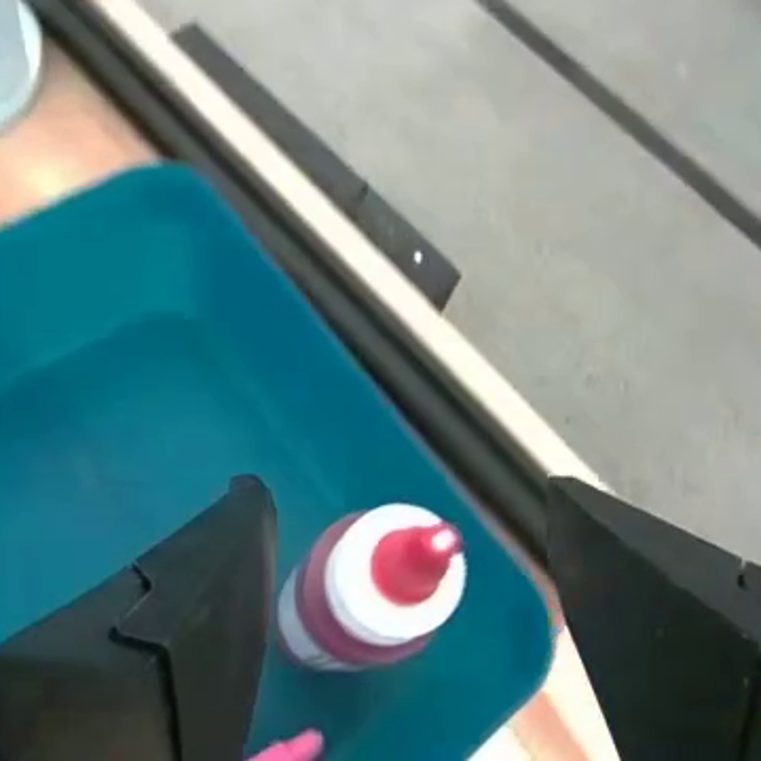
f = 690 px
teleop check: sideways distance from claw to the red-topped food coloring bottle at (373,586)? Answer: Left 0.5 cm
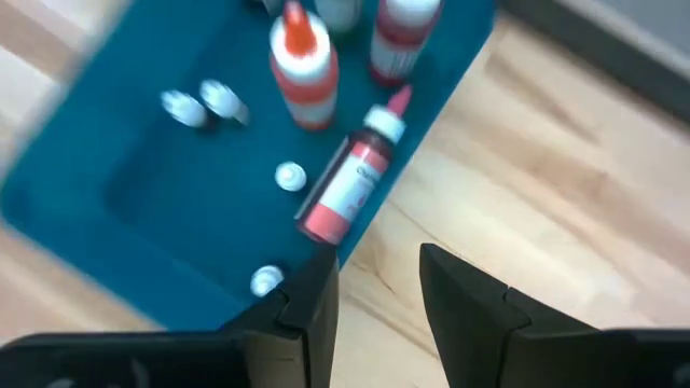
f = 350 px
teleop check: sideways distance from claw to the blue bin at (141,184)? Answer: Left 15.7 cm
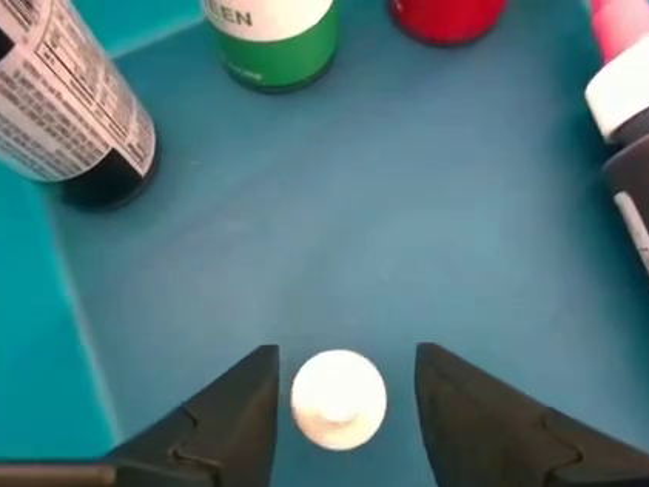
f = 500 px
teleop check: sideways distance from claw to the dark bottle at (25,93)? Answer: Left 6.3 cm
